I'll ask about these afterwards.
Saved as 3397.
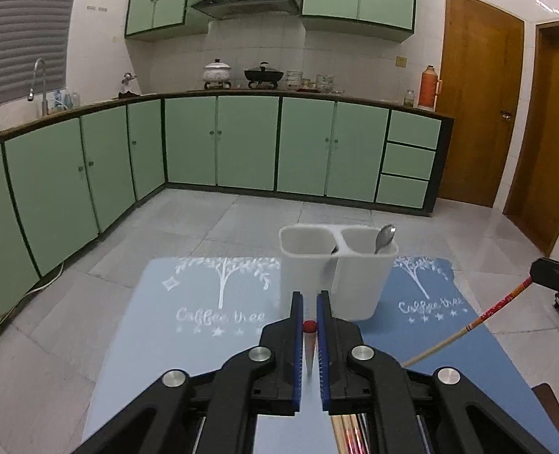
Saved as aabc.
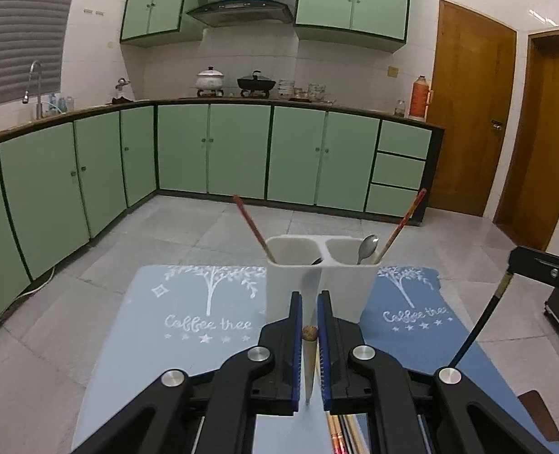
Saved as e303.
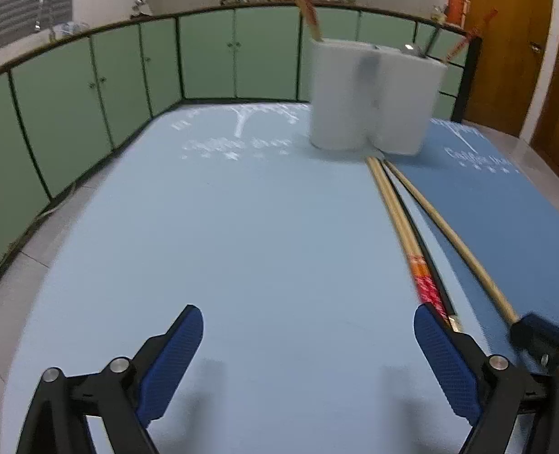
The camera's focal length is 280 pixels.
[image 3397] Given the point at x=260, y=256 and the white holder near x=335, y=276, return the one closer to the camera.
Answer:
the white holder near x=335, y=276
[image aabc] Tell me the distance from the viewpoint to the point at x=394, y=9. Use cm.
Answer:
136.4 cm
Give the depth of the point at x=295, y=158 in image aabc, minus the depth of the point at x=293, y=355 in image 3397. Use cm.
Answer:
182.0 cm
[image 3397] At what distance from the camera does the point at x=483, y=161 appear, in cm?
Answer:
208.3 cm
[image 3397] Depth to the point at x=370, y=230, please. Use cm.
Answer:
38.0 cm
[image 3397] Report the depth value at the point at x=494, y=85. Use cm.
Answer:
171.3 cm
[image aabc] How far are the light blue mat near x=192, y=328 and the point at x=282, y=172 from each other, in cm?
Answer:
167.4 cm
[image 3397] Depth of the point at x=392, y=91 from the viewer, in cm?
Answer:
200.2 cm
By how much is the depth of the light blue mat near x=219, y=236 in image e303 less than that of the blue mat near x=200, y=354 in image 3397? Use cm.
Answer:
11.5 cm
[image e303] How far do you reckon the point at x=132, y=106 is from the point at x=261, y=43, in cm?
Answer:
93.6 cm
